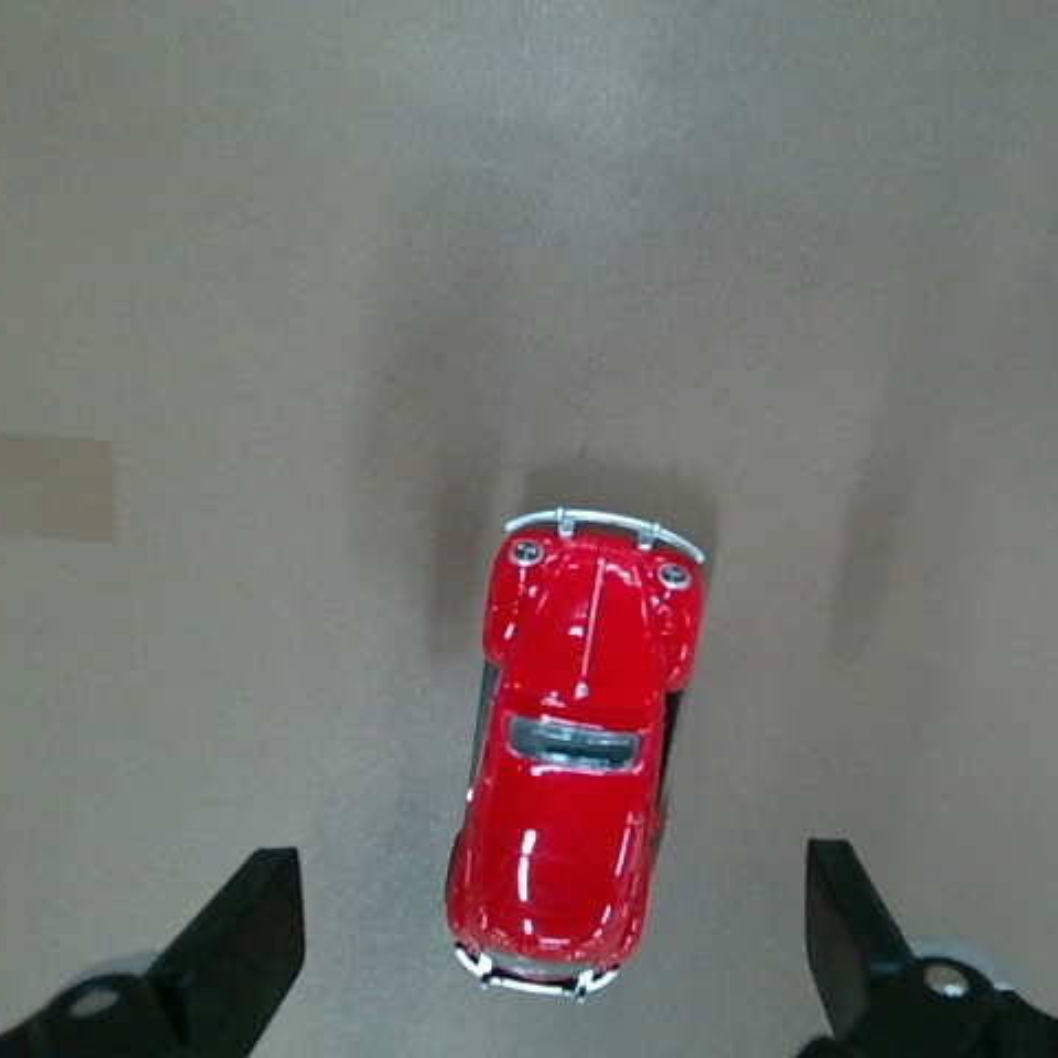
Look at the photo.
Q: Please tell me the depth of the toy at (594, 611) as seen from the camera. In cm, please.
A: About 17.4 cm.
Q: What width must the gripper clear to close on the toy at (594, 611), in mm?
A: About 41 mm.
